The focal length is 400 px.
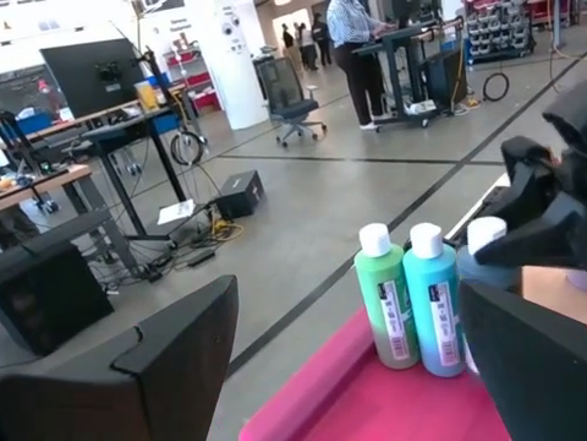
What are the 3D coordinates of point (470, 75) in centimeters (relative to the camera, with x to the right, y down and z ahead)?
(231.6, -189.8, 506.5)

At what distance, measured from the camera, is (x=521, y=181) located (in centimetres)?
31.0

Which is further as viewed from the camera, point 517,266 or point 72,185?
point 72,185

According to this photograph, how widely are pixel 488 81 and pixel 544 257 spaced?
191.00 inches

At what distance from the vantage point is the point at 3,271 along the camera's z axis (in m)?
2.15

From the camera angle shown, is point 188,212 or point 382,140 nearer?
point 188,212

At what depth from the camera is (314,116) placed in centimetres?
563.2

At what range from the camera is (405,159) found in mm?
3376

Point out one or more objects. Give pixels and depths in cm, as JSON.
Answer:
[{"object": "green bottle", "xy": [383, 294], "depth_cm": 38.2}, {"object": "blue bottle", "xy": [432, 298], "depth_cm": 35.2}]

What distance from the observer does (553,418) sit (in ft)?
0.22

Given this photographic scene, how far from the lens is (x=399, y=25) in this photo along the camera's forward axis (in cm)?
385.5

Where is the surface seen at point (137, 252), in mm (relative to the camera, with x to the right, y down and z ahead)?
(-1197, 250, 3107)

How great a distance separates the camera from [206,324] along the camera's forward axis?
0.275 feet

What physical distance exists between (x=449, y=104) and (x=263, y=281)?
2.99 metres

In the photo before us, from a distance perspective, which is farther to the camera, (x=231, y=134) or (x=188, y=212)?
(x=231, y=134)

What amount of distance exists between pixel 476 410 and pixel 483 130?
360.9 centimetres

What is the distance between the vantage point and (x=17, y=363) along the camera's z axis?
2.28 metres

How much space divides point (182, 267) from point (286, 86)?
9.647ft
